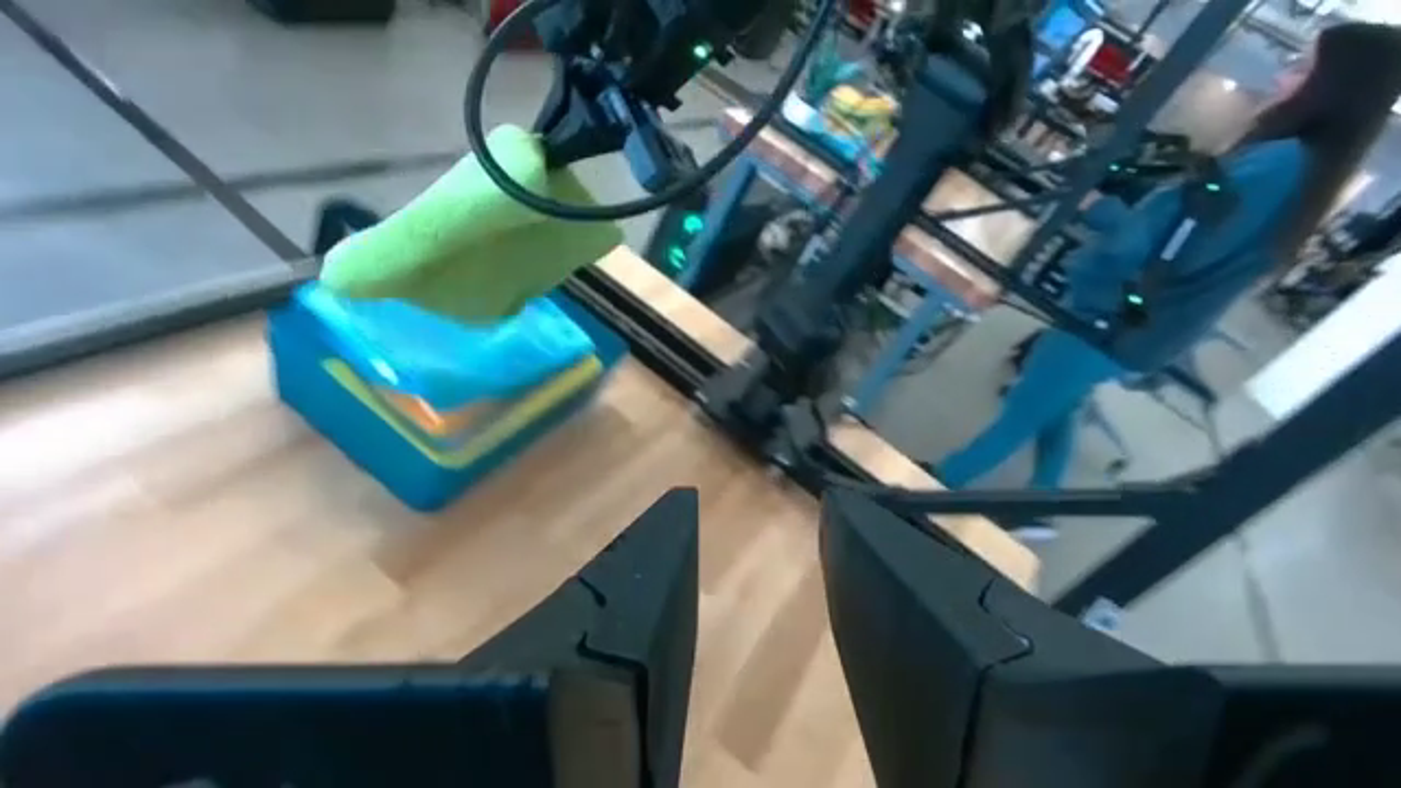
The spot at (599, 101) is 314 mm above the tabletop.
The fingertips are 382 mm off the tabletop.
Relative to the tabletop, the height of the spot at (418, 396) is 78 mm.
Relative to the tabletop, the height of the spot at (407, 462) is 39 mm.
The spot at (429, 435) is 63 mm above the tabletop.
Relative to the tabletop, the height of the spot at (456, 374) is 86 mm.
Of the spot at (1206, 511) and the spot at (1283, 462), the spot at (1206, 511) is lower.
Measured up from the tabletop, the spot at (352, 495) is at 0 mm.
